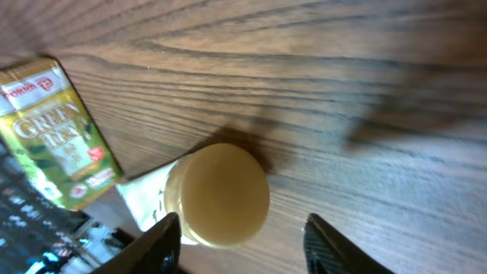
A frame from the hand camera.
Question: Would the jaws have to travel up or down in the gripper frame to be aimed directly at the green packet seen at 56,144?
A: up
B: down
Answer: B: down

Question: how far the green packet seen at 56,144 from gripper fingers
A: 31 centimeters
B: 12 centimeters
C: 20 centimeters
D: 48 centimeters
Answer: C: 20 centimeters

